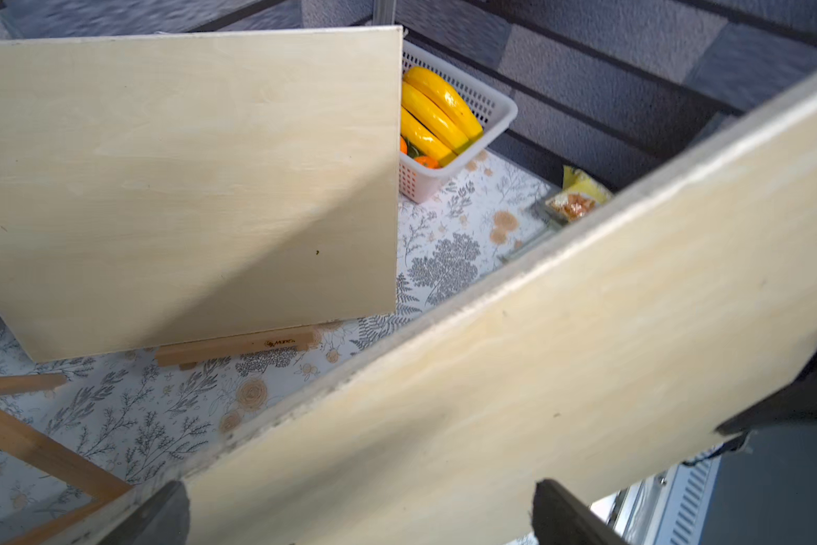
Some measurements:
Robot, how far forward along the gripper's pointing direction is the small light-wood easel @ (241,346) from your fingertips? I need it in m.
roughly 0.305 m
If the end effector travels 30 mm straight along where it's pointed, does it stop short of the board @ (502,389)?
yes
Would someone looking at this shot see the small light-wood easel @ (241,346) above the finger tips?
yes
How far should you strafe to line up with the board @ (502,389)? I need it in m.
right: 0.056 m
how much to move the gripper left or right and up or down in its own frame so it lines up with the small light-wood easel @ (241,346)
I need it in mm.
left: 144 mm; down: 166 mm
